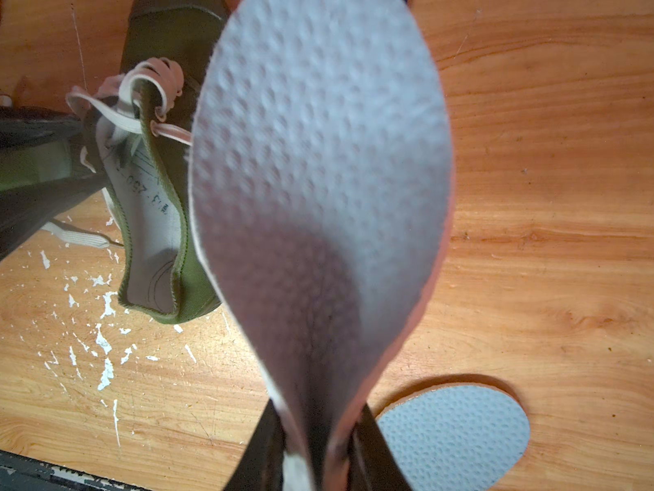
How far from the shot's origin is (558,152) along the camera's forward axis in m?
0.197

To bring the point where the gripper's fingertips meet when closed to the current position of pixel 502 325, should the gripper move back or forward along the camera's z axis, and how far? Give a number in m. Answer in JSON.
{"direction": "forward", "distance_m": 0.117}

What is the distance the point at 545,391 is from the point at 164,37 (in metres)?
0.376

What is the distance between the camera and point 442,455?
22.5 cm

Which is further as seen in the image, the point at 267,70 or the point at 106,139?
the point at 106,139

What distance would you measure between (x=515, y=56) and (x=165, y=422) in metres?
0.431

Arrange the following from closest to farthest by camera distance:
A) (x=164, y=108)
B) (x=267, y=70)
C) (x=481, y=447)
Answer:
(x=267, y=70) → (x=164, y=108) → (x=481, y=447)

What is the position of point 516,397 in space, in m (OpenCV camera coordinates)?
(0.143, 0.107, 0.216)

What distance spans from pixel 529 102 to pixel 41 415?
1.882ft

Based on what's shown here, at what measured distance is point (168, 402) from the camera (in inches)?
11.05

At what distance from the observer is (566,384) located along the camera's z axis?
0.209 m

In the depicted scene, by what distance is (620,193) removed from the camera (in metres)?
0.192

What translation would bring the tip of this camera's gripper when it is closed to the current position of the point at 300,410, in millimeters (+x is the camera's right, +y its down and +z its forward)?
(-4, -8, -22)

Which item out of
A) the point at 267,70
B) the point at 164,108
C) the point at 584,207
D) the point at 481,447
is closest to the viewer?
the point at 267,70

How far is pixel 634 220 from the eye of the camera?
7.55 inches

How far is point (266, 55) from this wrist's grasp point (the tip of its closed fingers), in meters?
0.095

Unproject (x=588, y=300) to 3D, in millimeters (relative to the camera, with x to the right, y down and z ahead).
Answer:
(183, 36, 201)

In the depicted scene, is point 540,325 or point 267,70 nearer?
point 267,70

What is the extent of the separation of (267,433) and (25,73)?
44.0 centimetres

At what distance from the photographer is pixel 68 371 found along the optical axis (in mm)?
305

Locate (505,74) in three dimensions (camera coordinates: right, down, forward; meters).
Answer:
(0.127, -0.114, 0.199)

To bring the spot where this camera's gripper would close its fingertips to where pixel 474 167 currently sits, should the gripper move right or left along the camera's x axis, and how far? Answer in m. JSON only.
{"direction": "right", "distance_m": 0.112}

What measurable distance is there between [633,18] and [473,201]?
141 millimetres

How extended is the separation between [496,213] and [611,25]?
13.1 centimetres

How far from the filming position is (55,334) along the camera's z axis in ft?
0.997

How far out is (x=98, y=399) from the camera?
11.77 inches

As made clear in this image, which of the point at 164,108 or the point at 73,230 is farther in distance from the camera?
the point at 73,230
